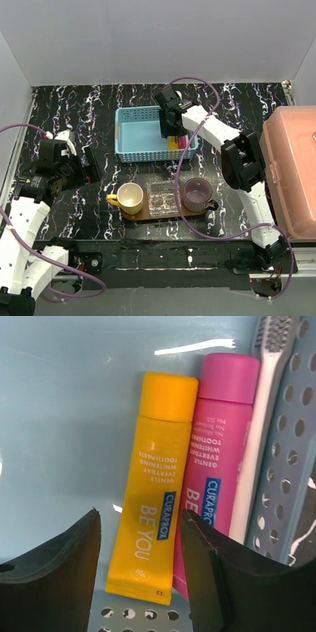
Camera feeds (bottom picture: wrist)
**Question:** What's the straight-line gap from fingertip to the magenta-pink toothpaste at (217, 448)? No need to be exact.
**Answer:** About 52 mm

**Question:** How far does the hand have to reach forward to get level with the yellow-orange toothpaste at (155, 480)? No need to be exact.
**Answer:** About 15 mm

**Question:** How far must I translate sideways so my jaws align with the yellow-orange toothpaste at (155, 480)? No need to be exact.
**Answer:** 8 mm to the right

